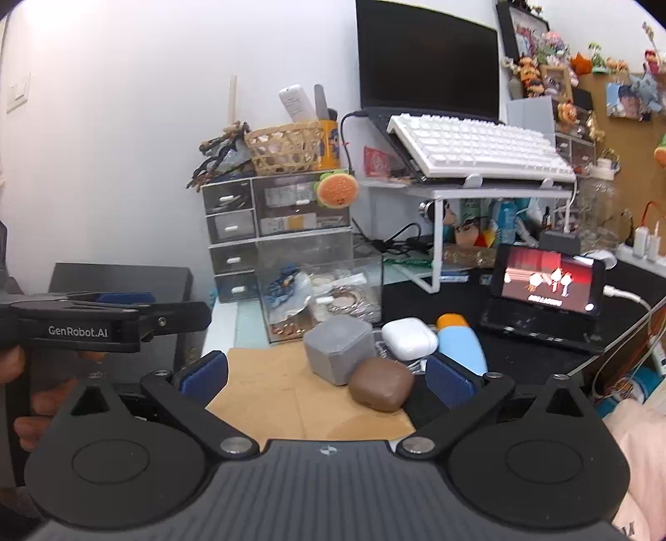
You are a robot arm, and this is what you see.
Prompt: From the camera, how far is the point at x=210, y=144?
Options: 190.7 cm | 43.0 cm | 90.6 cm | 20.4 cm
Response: 43.0 cm

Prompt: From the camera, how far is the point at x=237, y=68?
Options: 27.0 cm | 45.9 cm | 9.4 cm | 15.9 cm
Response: 45.9 cm

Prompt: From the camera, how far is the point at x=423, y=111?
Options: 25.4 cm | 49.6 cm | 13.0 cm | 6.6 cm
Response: 49.6 cm

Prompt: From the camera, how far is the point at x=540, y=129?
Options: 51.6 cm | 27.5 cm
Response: 51.6 cm

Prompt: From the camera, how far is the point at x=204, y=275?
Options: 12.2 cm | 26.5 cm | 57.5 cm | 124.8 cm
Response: 57.5 cm

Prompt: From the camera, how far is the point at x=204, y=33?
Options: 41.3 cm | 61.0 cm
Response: 41.3 cm

